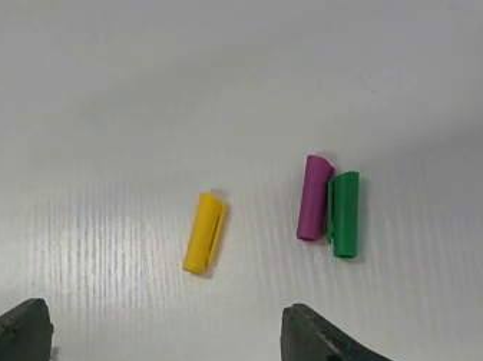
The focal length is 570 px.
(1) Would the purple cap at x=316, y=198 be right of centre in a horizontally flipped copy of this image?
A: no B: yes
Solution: A: no
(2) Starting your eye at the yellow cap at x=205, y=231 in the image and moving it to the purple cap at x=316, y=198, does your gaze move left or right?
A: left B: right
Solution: B: right
